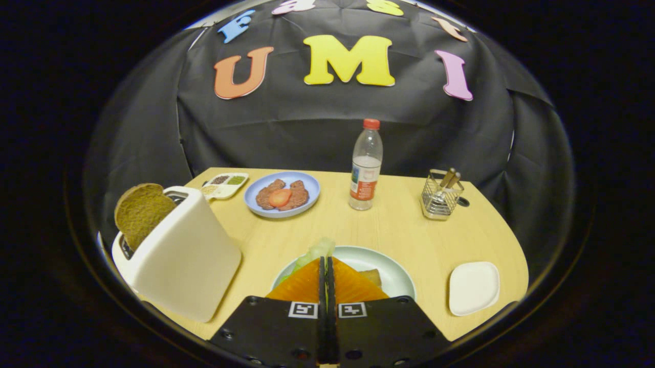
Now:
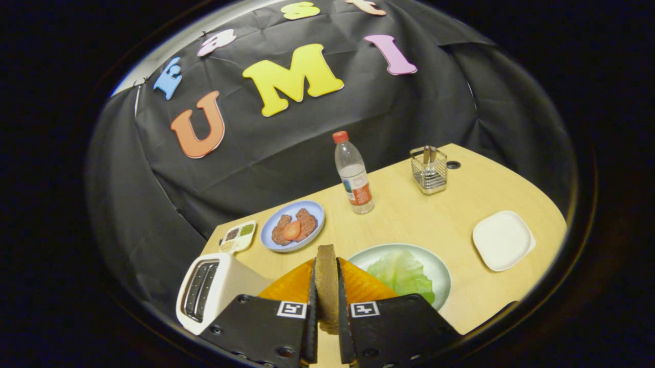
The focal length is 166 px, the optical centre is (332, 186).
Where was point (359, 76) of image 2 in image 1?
[414, 82]
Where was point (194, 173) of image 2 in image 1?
[213, 111]
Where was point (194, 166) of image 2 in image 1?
[216, 105]
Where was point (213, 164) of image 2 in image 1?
[234, 109]
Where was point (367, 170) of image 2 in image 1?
[381, 170]
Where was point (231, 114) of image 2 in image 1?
[274, 70]
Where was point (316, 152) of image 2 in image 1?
[337, 135]
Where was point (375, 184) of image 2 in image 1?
[381, 187]
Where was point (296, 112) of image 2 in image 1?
[337, 90]
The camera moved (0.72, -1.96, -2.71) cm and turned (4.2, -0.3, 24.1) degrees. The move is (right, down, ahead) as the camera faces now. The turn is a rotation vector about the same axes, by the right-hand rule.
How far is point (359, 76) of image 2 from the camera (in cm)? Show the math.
In image 1: (414, 82)
Lens distortion: too large to triangulate
Estimated depth: about 54.5 cm
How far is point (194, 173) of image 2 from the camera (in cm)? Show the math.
In image 1: (213, 111)
Lens distortion: too large to triangulate
Estimated depth: about 60.0 cm
